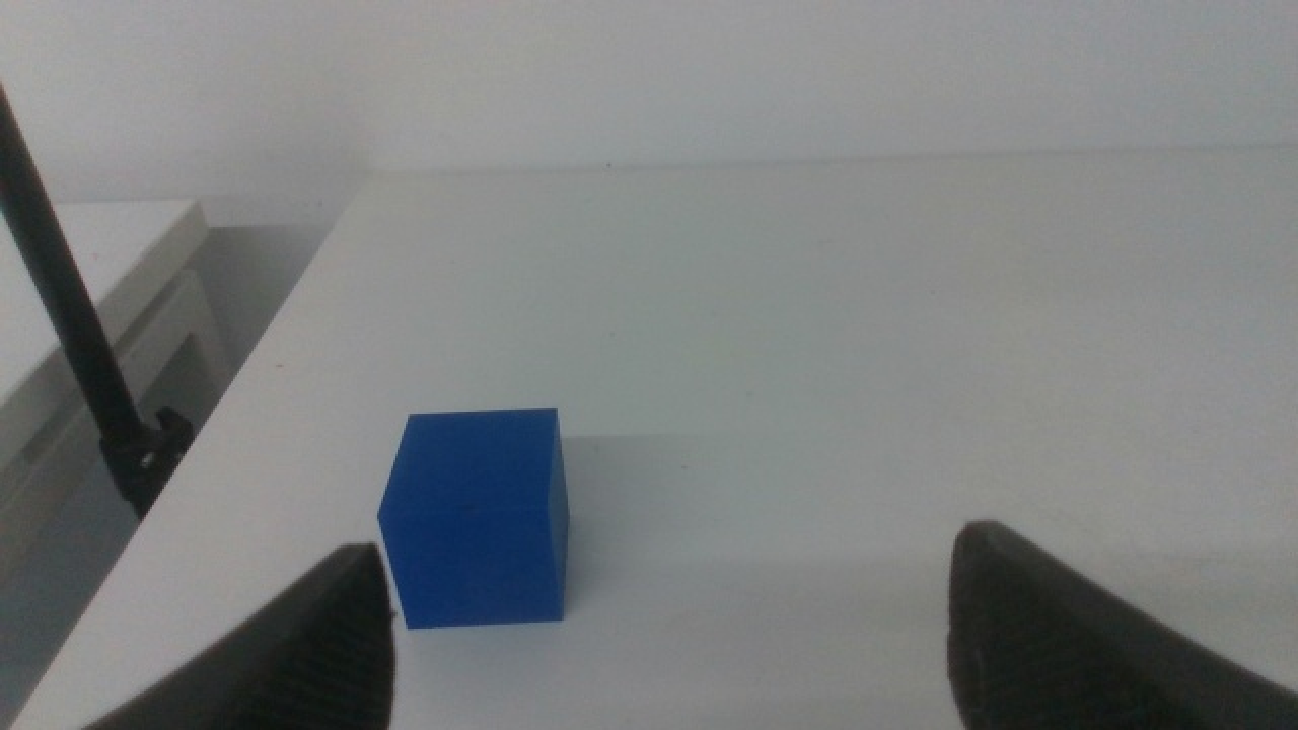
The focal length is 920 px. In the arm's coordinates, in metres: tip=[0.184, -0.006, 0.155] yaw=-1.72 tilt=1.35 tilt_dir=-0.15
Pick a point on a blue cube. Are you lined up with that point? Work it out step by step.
Blue cube: pixel (473, 516)
Spot straight below the gripper: below the picture
Error right in the picture ≈ -0.056 m
Error up in the picture ≈ 0.117 m
Picture right, in the arm's axes = (cos(yaw), sin(yaw)) = (cos(-1.72), sin(-1.72)) = (-0.149, -0.989)
Picture up, in the arm's axes = (-sin(yaw), cos(yaw)) = (0.989, -0.149)
Move = error right × picture right + error up × picture up = -0.056 × (-0.149, -0.989) + 0.117 × (0.989, -0.149) = (0.124, 0.038) m
Goal = tip + move = (0.184, -0.006) + (0.124, 0.038) = (0.308, 0.032) m
Distance to move = √(0.124² + 0.038²) = 0.130 m
Lined up (within 0.02 m)? 0.130 ≥ 0.02, so no
